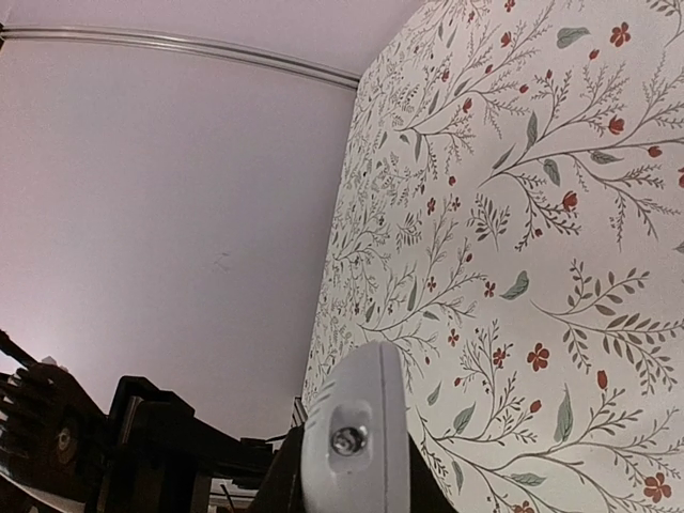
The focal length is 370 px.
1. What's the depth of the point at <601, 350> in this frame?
14.8 cm
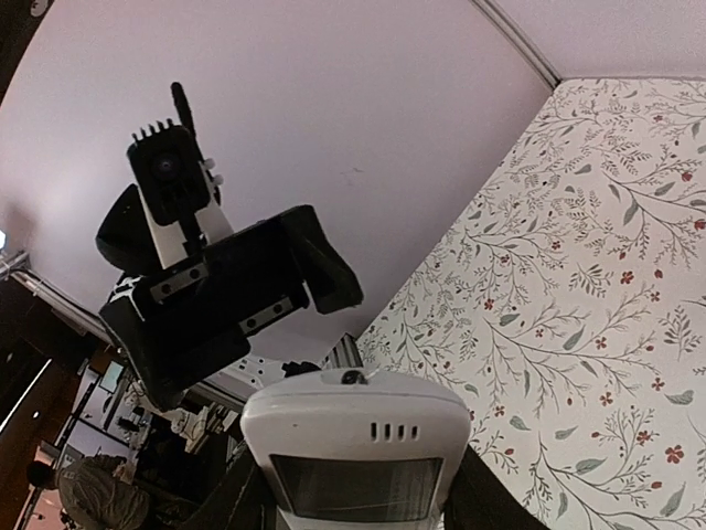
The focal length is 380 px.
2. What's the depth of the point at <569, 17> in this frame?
47.9 cm
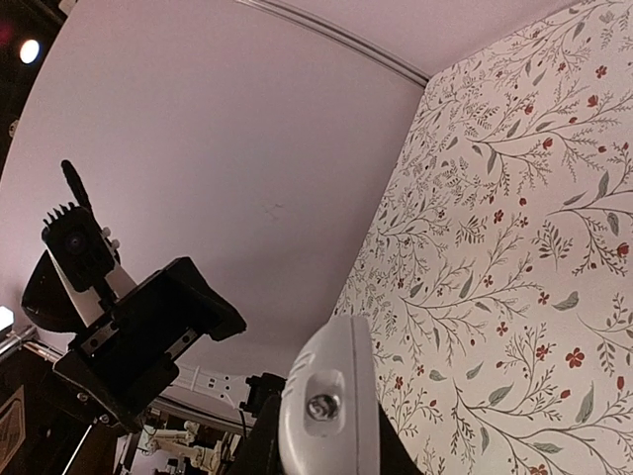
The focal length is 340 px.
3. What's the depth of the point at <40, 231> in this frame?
64.3 cm
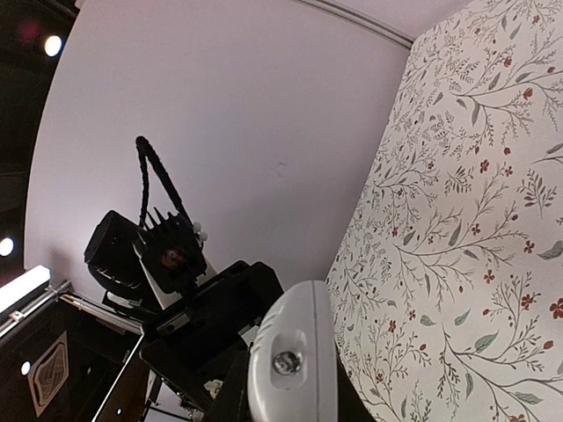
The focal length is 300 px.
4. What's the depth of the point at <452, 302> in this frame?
28.8 cm
